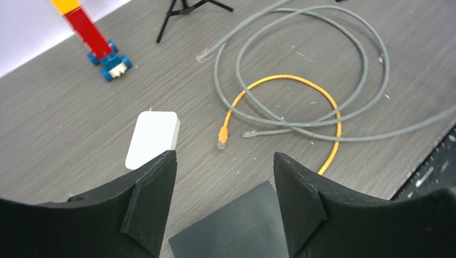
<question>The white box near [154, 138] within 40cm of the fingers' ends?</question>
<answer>yes</answer>
